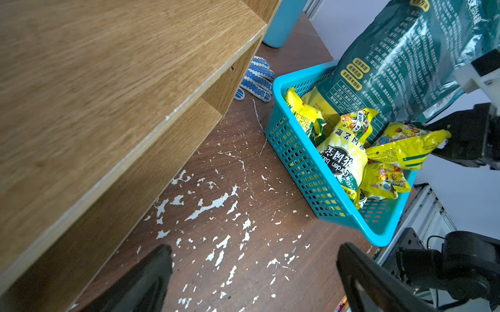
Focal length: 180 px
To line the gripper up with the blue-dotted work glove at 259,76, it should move 0.7 inches to the right and 2.2 inches up.
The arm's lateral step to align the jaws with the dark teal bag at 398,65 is 8.3 inches to the right.
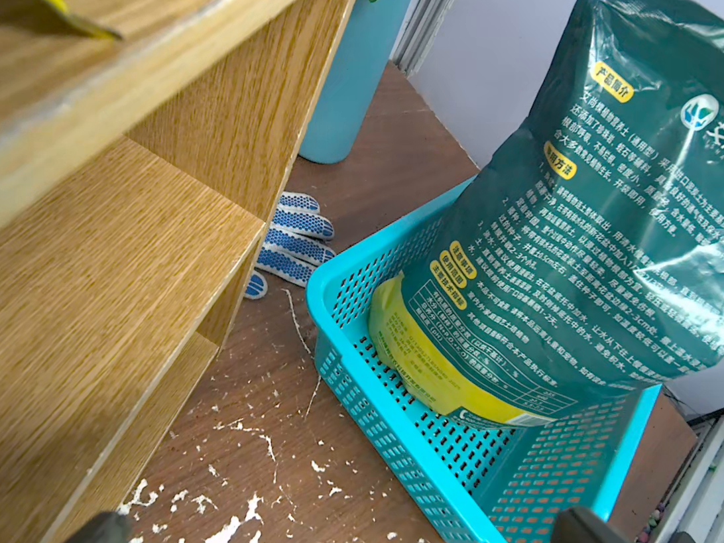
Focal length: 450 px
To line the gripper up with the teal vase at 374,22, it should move 1.6 inches to the right and 4.0 inches up.
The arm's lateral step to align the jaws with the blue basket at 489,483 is 5.8 inches to the right.
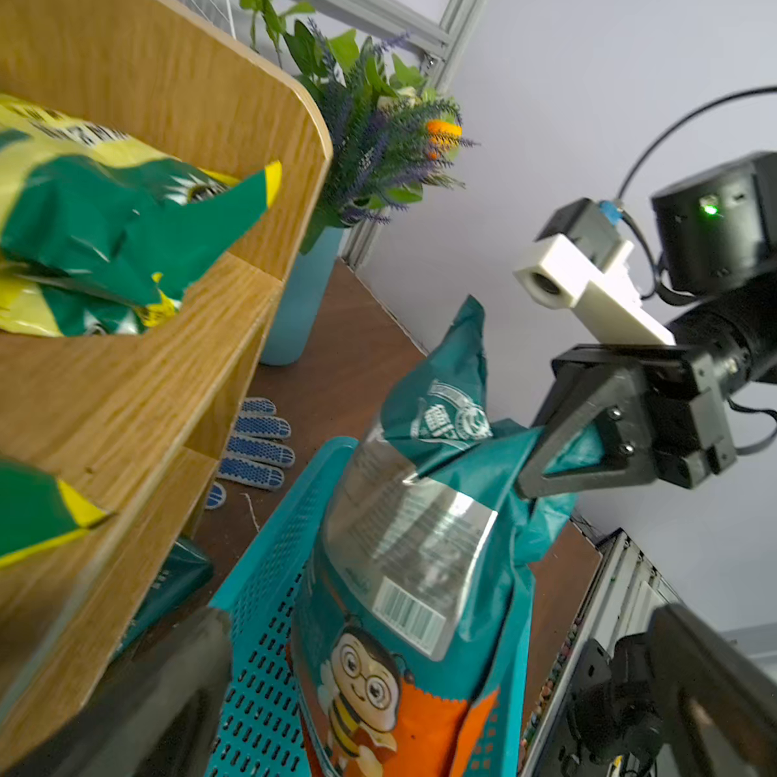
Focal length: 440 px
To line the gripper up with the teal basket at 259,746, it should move 5.1 inches to the left and 11.5 inches down.
